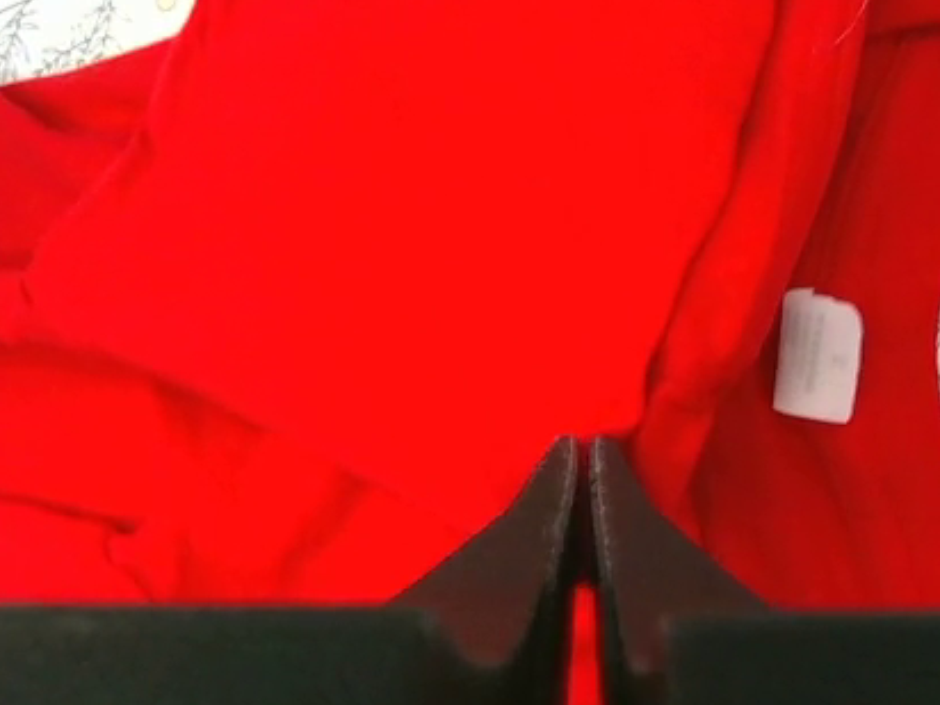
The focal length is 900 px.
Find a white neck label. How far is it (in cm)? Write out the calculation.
Location: (820, 352)
Edge pixels: (812, 421), (825, 294)
Size in pixels = √((825 - 812)² + (421 - 294)²) = 128 px
True size ≈ 2.7 cm
Distance from the camera = focal length × true size / size in pixels = 900 × 2.7 / 128 = 19.0 cm
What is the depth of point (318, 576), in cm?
25.8
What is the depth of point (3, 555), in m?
0.299
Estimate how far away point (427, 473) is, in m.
0.223
